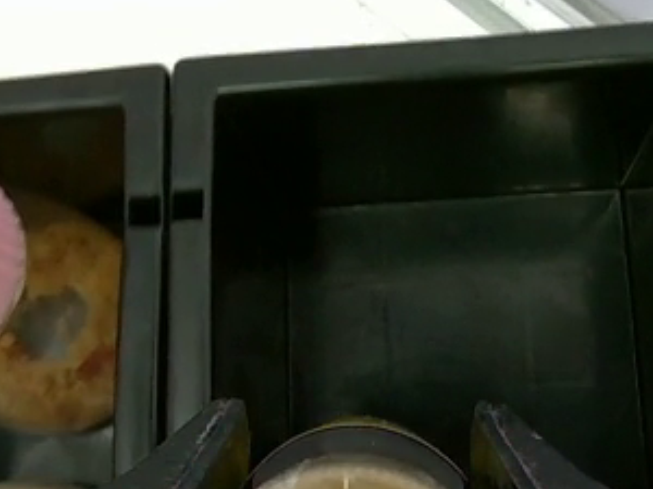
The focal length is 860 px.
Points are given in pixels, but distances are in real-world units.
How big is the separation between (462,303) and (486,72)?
83 millimetres

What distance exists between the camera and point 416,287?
0.820 ft

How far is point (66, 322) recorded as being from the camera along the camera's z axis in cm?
25.2

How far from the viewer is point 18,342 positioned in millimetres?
245

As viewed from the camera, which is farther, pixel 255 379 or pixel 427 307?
pixel 427 307

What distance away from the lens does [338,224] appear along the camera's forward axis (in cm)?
25.8

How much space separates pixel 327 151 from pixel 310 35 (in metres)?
0.074

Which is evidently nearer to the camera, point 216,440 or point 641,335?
point 216,440

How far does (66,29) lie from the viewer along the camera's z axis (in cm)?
29.4

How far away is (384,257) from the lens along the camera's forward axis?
0.833 feet

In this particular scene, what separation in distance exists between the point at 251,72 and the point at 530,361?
0.372 ft

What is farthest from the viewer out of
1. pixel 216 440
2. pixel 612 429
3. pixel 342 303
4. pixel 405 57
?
pixel 342 303

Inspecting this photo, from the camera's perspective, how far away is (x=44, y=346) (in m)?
0.248

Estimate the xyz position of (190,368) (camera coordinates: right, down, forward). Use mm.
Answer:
(-27, 25, 173)

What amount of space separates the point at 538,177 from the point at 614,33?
64 millimetres

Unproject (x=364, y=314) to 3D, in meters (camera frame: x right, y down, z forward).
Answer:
(0.011, 0.021, 0.250)

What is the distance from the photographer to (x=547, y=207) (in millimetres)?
250
